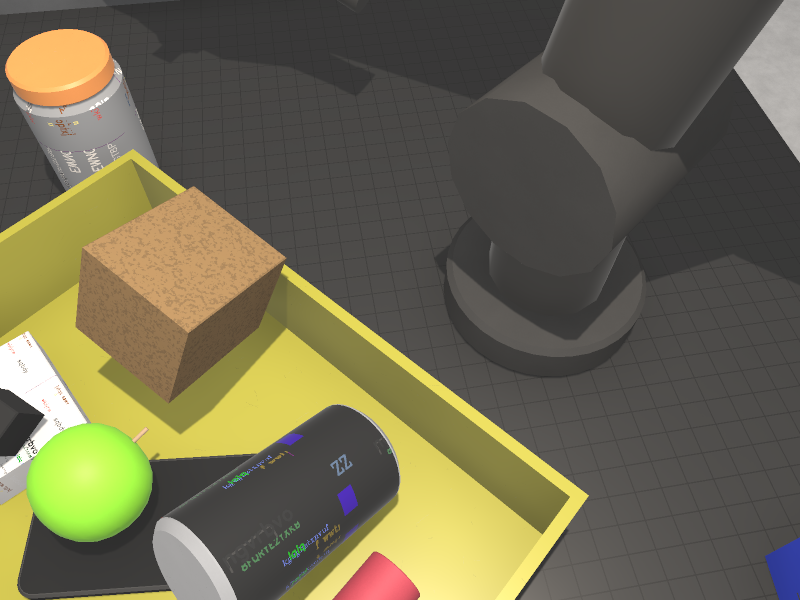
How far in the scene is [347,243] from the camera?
1.754ft

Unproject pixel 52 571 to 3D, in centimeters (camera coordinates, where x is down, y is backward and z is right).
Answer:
(15.4, -38.4, -19.7)

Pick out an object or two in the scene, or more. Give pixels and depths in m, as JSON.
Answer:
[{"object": "box", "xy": [175, 290], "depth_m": 0.352}]

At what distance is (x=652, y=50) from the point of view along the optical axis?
0.278 metres

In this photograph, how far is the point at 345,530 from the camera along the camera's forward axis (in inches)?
13.95

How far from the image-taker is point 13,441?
39.1cm

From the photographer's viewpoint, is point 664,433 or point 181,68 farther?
point 181,68

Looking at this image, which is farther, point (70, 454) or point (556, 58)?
point (70, 454)

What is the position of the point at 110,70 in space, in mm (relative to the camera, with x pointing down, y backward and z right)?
(-156, -461, -197)

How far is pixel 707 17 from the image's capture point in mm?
260

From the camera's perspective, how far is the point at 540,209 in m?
0.357

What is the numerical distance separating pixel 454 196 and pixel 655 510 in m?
0.284

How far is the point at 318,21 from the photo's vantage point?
69.8cm

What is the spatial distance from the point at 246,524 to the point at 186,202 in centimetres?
18.7

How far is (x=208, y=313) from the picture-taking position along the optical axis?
13.82 inches

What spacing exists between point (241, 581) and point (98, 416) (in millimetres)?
196

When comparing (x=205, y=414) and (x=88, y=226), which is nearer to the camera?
(x=205, y=414)

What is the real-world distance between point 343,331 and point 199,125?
0.299 metres
